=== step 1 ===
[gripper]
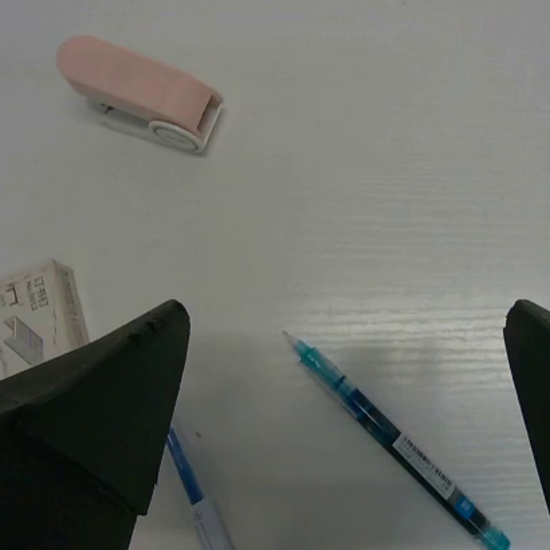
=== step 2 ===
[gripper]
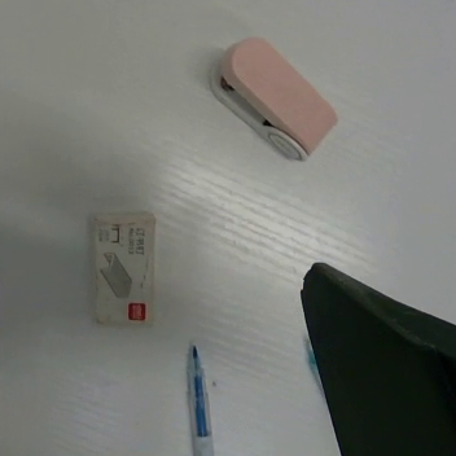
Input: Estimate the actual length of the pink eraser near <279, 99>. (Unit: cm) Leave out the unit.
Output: 6.2
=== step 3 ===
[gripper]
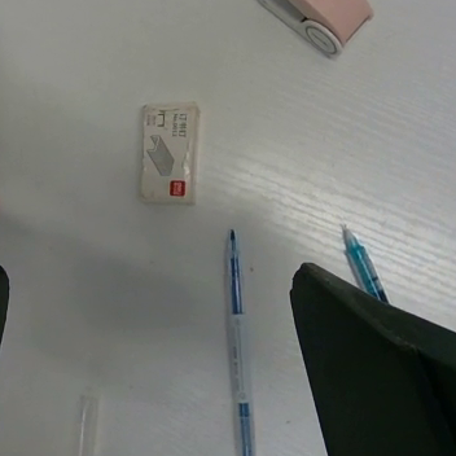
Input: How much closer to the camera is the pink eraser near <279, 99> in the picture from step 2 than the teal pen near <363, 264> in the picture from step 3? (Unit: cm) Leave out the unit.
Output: 3.7
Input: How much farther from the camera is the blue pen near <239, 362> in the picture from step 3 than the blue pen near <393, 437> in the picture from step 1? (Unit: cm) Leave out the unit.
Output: 6.7
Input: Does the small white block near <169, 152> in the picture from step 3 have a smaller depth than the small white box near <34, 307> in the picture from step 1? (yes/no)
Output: no
